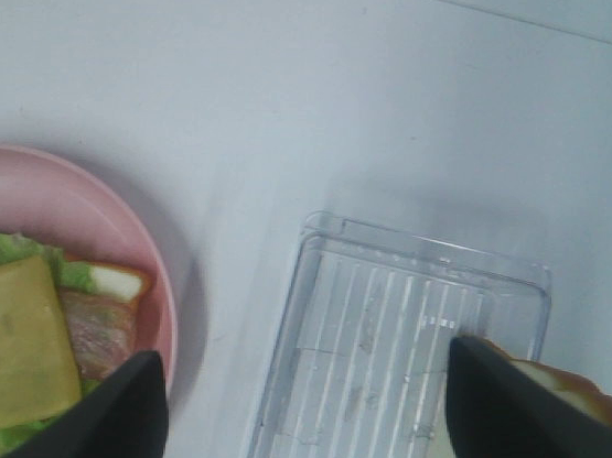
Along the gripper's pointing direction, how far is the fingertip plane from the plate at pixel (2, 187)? 205 millimetres
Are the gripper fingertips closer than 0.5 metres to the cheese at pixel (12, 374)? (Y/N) Y
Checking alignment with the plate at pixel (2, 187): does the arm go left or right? left
